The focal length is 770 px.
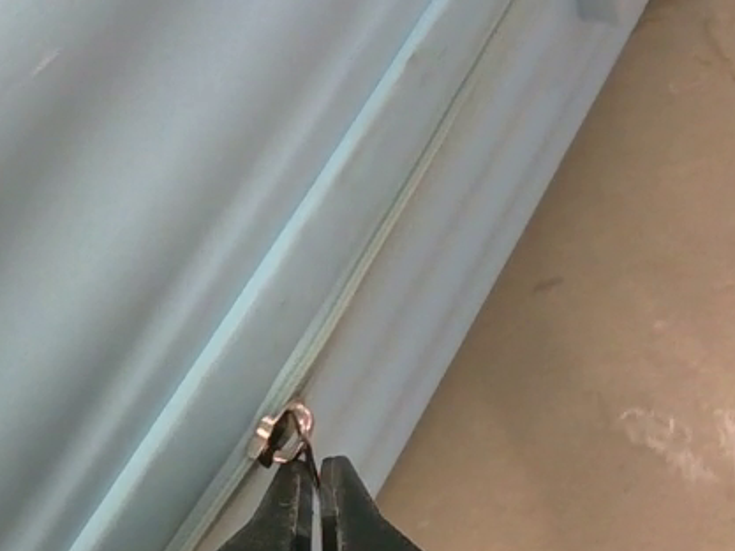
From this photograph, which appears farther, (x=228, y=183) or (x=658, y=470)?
(x=658, y=470)

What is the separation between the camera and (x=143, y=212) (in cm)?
11.0

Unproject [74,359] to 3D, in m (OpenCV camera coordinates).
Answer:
(-0.042, 0.012, 0.106)

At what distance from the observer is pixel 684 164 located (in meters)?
0.273

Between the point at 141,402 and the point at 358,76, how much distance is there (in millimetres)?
67

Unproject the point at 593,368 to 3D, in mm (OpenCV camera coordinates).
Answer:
(72, 30, 247)

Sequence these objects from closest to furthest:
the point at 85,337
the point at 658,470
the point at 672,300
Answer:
1. the point at 85,337
2. the point at 658,470
3. the point at 672,300

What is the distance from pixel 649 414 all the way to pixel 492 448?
0.159ft

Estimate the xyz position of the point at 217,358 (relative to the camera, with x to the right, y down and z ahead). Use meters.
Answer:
(-0.024, 0.013, 0.120)

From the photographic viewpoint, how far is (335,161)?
0.441ft

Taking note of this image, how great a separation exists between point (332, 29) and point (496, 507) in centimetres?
16.0

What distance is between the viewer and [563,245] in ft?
0.892

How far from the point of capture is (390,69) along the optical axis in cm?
14.1

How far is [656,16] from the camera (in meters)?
0.307

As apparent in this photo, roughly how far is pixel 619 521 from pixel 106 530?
0.535 ft

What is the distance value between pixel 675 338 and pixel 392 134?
144 mm

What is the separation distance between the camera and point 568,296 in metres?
0.262

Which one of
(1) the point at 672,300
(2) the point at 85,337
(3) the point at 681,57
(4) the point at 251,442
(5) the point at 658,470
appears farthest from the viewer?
(3) the point at 681,57

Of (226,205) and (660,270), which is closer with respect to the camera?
(226,205)

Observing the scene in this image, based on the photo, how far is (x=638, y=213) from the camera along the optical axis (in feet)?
0.883

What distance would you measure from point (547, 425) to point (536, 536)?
0.035m

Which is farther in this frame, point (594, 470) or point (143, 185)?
point (594, 470)

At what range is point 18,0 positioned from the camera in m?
0.096
